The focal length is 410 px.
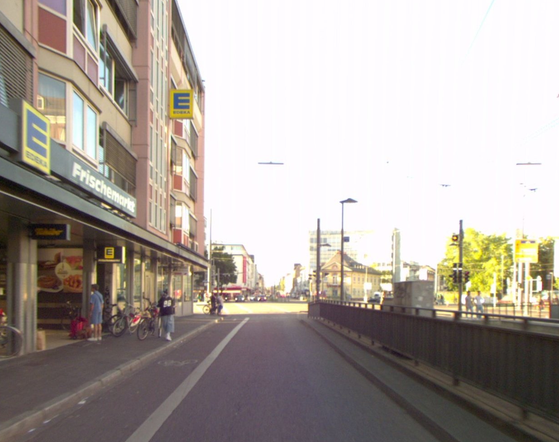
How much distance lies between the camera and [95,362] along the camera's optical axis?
8820mm

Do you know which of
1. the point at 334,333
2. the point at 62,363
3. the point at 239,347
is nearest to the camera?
the point at 62,363

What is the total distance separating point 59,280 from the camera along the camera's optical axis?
13.6 metres

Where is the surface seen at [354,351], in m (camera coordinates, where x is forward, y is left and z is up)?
(9.90, -1.81, -3.25)

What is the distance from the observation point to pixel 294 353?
35.3ft

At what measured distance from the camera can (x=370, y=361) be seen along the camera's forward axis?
8421 millimetres

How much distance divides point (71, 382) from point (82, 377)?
510 millimetres

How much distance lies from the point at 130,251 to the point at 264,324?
8092 mm

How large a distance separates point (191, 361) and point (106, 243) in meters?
6.02

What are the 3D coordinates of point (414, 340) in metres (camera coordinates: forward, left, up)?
(6.56, -2.16, -1.96)

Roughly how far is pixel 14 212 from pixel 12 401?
3.56 m

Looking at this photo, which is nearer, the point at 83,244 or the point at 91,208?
the point at 91,208

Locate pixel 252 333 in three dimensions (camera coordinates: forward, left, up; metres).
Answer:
(15.87, 1.15, -4.49)

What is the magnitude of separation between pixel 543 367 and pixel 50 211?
8.58 meters

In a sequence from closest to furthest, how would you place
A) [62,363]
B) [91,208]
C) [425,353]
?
[425,353], [62,363], [91,208]

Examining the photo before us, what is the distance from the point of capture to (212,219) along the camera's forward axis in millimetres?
57906

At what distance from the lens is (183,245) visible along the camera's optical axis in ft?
76.0

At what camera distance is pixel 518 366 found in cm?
380

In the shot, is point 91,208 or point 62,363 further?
point 91,208

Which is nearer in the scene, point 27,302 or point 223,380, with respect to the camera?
point 223,380

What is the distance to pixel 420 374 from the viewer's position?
6397 millimetres

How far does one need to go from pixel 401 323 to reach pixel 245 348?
590cm

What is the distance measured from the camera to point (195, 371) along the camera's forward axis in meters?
8.44
